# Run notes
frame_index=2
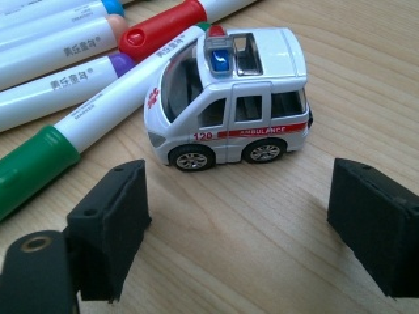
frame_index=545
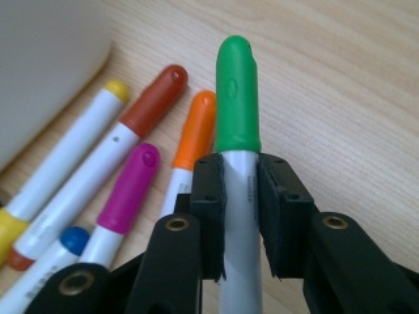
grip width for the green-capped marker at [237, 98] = 0.6 inches
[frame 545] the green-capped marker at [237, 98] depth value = 4.0 inches
